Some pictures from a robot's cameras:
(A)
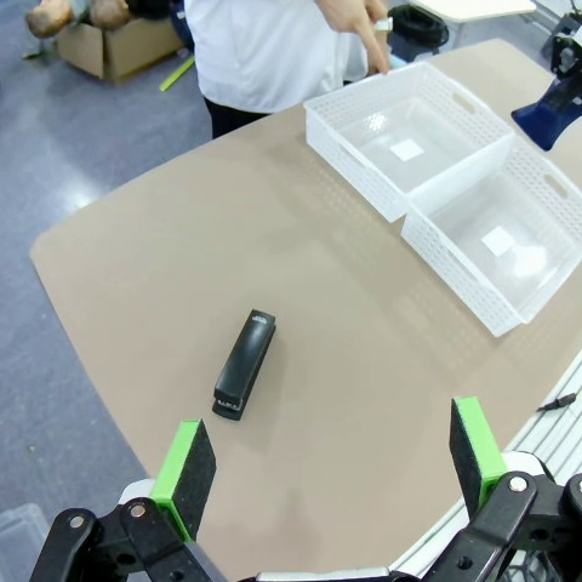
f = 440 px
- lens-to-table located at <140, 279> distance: 21.0 inches
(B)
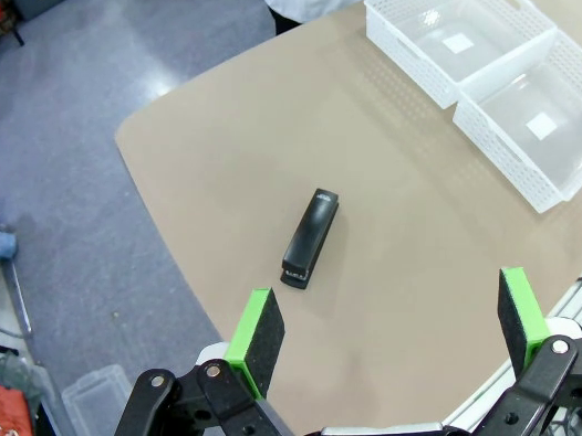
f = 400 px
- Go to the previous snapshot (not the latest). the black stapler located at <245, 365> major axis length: 4.8 inches
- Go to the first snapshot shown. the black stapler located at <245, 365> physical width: 1.3 inches
